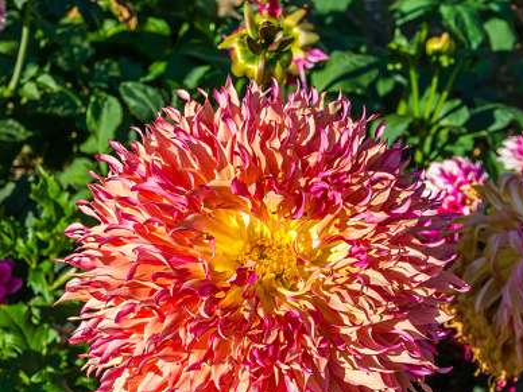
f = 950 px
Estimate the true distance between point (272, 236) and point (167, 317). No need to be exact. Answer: 76 millimeters
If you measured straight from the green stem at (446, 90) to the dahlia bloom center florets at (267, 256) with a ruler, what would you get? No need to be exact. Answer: 233 millimeters
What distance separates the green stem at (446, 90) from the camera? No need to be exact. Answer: 629 millimeters
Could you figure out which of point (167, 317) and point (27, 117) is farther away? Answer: Point (27, 117)
